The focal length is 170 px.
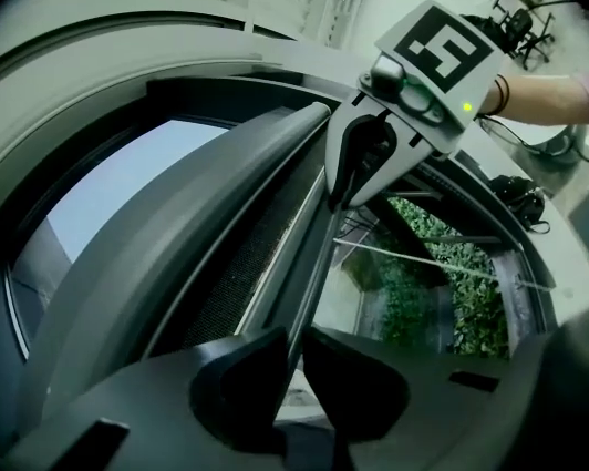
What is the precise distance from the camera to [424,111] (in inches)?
3.70

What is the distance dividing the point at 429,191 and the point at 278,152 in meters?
0.417

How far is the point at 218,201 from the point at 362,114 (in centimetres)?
14.8

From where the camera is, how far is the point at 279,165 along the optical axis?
0.159 m

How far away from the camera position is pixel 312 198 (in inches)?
6.17

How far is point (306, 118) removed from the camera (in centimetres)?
22.5

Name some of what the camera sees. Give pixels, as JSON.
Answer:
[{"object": "thin bar", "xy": [318, 270]}]

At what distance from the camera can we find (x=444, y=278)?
572 mm

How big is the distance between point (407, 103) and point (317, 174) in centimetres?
11.0

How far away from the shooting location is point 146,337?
0.228 ft

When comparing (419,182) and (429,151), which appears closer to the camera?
(429,151)

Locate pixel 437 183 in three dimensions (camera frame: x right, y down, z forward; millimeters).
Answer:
(348, -130, 328)

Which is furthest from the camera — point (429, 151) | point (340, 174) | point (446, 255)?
point (446, 255)

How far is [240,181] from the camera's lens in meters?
0.130

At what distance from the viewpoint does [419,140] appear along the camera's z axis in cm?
11.6

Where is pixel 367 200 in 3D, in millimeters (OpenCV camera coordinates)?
(71, -35, 155)

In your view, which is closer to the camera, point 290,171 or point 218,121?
point 290,171

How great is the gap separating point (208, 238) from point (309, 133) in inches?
7.78
